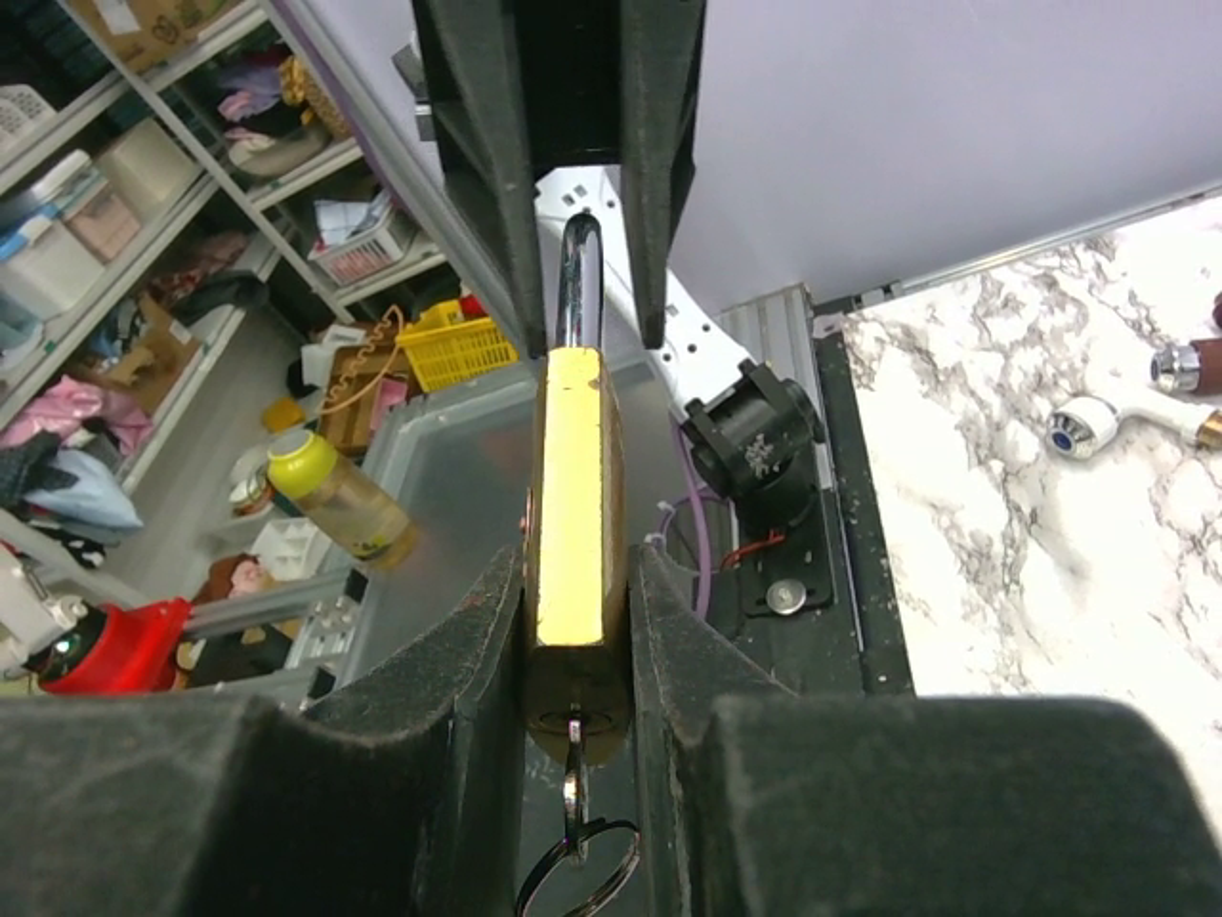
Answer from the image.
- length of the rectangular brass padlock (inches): 2
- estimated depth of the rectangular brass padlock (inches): 4
